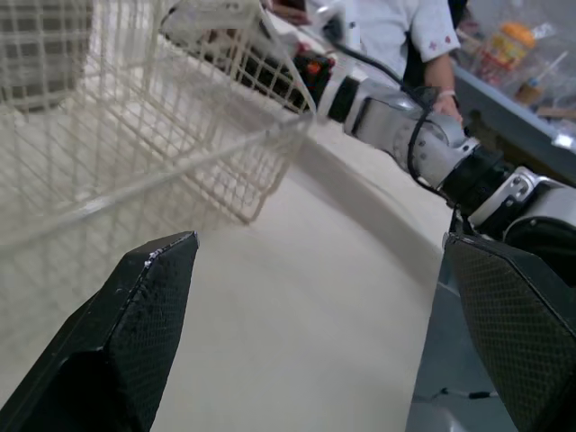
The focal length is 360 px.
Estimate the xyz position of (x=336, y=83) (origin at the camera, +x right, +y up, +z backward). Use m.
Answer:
(0.045, 0.132, -0.351)

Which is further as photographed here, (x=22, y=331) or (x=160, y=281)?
(x=22, y=331)

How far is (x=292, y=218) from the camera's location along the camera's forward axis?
31.6 cm

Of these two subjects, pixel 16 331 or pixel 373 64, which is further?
pixel 373 64

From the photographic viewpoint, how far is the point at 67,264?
0.20m

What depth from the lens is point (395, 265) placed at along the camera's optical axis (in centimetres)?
33.2

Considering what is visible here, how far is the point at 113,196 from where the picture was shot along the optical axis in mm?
120

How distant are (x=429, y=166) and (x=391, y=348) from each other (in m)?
0.17

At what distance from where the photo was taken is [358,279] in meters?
0.30

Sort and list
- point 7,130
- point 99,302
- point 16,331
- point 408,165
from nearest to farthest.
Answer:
point 99,302
point 16,331
point 7,130
point 408,165

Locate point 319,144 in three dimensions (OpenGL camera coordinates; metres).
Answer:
(0.035, 0.087, -0.430)

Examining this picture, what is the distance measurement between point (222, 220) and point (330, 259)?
9.6 centimetres

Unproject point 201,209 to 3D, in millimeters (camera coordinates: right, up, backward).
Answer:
(-71, 5, -279)

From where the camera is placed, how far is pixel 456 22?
40.75 inches

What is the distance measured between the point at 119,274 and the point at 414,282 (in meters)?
0.30

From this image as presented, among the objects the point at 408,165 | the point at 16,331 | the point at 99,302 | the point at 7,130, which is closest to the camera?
the point at 99,302

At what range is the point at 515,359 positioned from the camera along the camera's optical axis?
0.230 feet

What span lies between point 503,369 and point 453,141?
0.29m

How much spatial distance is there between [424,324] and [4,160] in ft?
1.10

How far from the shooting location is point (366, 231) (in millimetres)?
349

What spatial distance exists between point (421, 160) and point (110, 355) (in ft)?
1.07

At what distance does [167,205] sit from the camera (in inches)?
10.51

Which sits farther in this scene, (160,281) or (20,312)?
(20,312)
